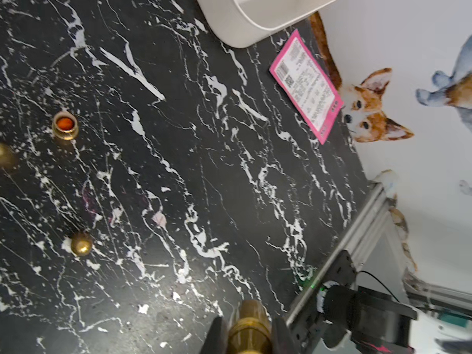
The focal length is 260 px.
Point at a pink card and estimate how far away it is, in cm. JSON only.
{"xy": [308, 85], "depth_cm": 47.9}
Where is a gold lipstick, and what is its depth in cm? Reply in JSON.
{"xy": [249, 344], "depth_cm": 9.4}
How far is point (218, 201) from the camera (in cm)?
36.4
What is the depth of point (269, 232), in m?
0.419
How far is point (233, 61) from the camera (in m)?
0.385
